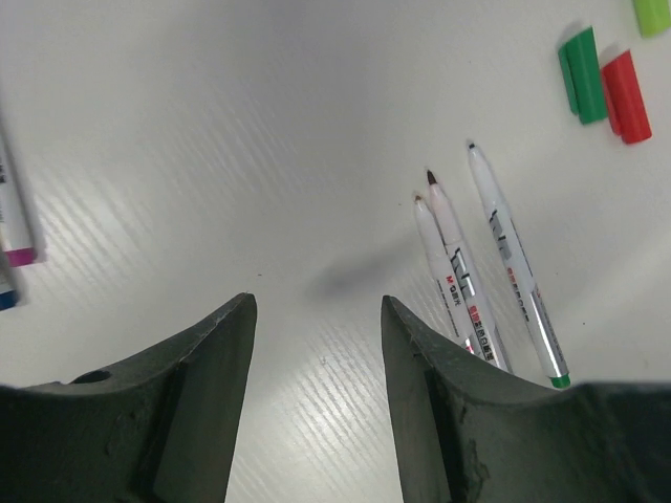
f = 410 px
Prompt: Tell me how far into the scene the surface at (300, 386) sits, measured from the camera.
Response: around 203 mm

Prompt: If I'm looking through this camera, how far away is the surface at (247, 171)?
Response: around 189 mm

Prompt: Measure how far the surface at (300, 386) and the surface at (317, 170) are from each other.
Response: around 105 mm

Prompt: I want to know how far the surface at (317, 170) is from the camera.
Response: around 190 mm

Prompt: Measure how far the surface at (247, 171) and the surface at (485, 195) are from each other.
Response: around 112 mm

Prompt: does the surface at (167, 281) sit further than 110 mm away from the lens
Write 1 for yes and 0 for no.
Response: 1

Prompt: Tell me the distance from the camera to the surface at (579, 25).
Response: around 189 mm

